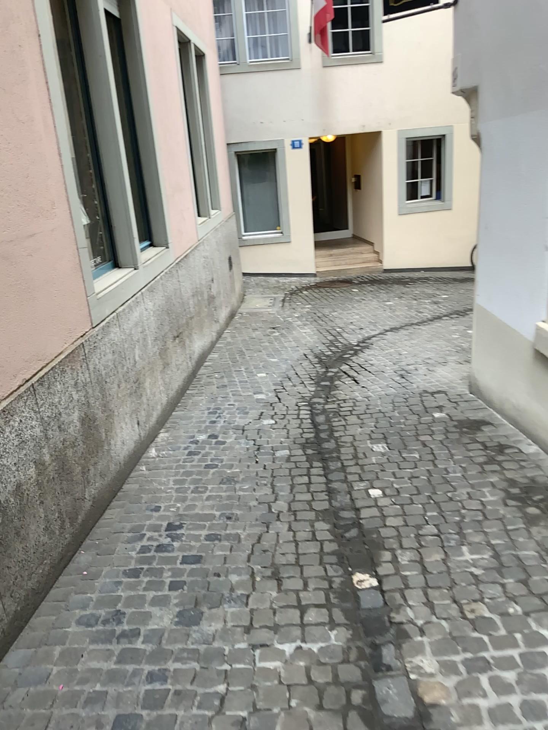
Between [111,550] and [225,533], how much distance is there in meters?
0.56

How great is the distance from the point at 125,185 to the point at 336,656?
3396 mm

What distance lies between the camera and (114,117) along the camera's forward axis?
4.11 meters

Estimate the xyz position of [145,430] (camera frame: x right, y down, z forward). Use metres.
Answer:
(-0.89, 0.51, 4.25)

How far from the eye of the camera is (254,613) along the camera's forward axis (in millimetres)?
2418

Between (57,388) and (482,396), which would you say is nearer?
(57,388)

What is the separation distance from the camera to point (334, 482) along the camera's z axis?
11.7 feet

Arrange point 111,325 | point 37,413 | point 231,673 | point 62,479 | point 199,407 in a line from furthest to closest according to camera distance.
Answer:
point 199,407 → point 111,325 → point 62,479 → point 37,413 → point 231,673

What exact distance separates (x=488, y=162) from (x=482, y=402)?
174 cm

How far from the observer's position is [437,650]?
84.1 inches

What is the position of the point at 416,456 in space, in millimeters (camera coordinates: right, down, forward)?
(898, 620, 3789)

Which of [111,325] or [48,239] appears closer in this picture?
[48,239]

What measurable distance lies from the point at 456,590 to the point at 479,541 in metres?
0.40

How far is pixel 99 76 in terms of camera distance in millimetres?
3963

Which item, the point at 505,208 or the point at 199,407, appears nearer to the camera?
the point at 505,208

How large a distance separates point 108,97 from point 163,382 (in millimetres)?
2083

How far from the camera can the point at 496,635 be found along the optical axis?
218 cm

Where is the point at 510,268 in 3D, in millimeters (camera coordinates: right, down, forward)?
(1527, -571, 3896)

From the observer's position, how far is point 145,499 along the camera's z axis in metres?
3.47

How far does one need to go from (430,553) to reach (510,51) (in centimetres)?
289

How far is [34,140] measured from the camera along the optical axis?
2.75 m

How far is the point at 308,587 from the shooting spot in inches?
101

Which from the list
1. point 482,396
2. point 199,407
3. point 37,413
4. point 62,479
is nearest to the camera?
point 37,413
